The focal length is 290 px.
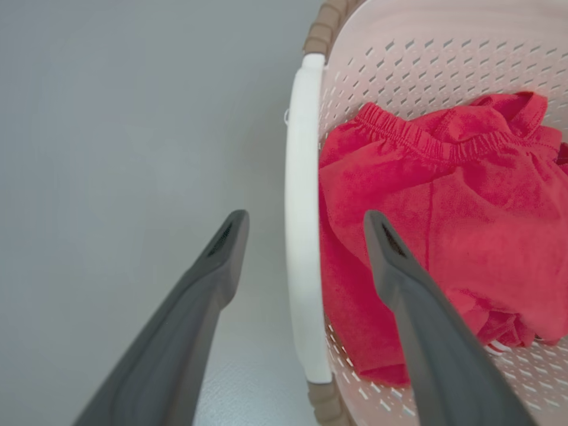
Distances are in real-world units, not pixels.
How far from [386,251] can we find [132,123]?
236mm

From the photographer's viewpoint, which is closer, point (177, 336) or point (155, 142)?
point (177, 336)

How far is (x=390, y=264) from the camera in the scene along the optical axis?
0.08 metres

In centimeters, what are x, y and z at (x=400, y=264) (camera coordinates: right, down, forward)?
(3.1, 1.4, 7.6)

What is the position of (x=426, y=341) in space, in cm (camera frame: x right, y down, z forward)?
(3.1, 2.8, 6.2)

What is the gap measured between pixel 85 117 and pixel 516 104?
0.31 metres

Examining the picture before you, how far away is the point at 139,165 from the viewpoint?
23.9 cm

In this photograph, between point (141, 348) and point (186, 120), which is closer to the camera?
point (141, 348)

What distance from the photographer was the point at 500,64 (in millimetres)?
159

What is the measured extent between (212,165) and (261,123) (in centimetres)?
5.3

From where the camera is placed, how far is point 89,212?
0.761 feet

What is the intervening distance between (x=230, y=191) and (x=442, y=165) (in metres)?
0.15

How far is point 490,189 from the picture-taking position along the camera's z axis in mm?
138

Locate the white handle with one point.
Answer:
(302, 177)

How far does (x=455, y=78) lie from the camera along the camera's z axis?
0.17 m

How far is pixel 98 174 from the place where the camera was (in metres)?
0.23

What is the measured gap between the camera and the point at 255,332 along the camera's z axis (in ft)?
0.71

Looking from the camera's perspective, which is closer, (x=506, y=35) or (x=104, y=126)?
(x=506, y=35)
